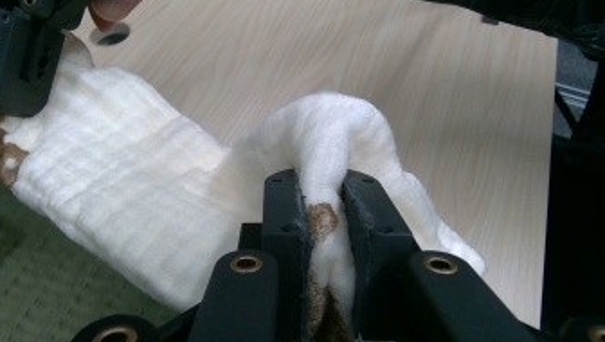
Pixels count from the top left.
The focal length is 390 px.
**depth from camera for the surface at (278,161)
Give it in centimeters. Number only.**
12

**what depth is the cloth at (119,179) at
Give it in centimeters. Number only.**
14

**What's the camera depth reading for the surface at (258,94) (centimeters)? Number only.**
43

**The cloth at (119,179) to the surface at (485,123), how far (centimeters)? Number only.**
39

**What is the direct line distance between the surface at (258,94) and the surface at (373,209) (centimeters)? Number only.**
36

